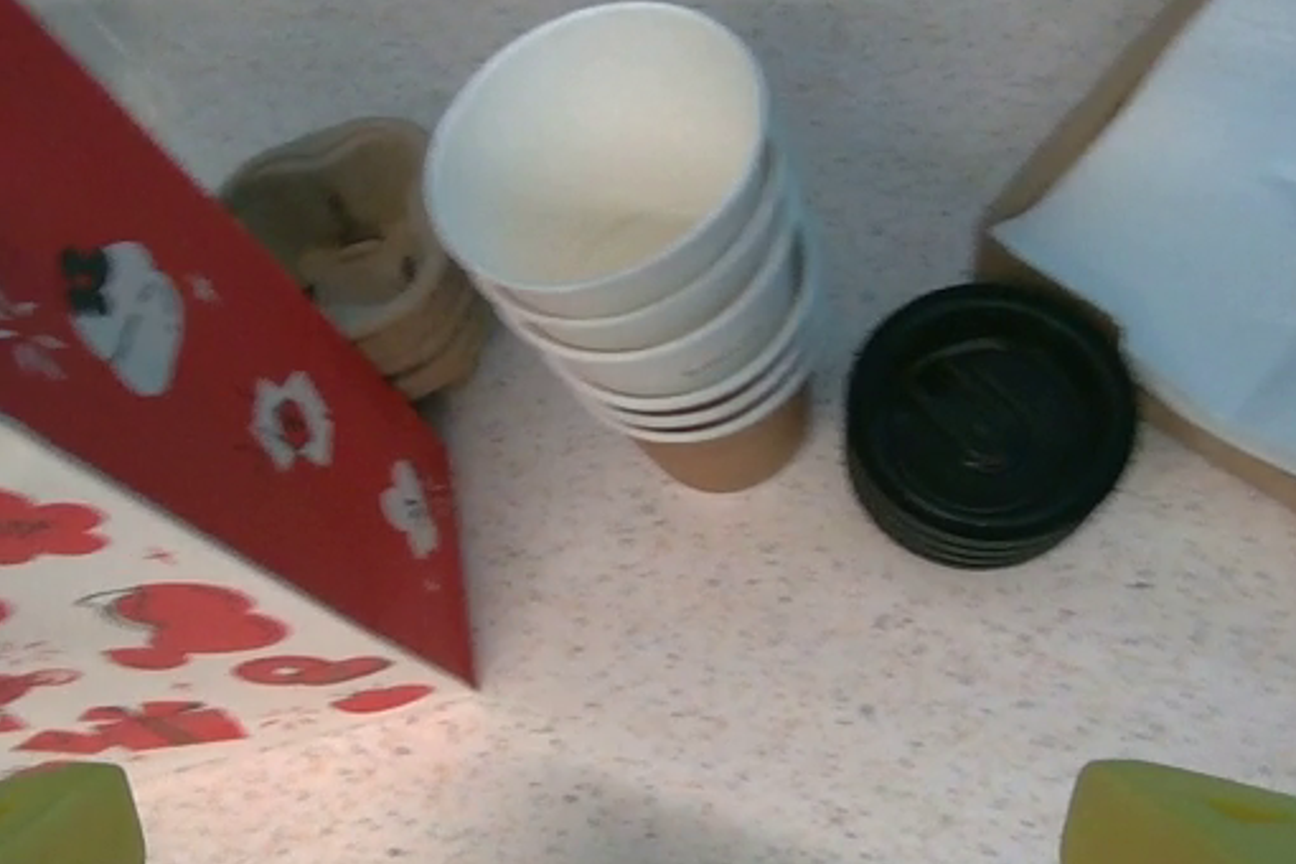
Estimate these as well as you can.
Q: Scanning the image right to left, which of the lid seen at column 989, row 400 or the cup would the arm reach last?
A: the cup
Q: Excluding the object nearer the right edge of the view, which one remains, the lid or the cup?
A: the cup
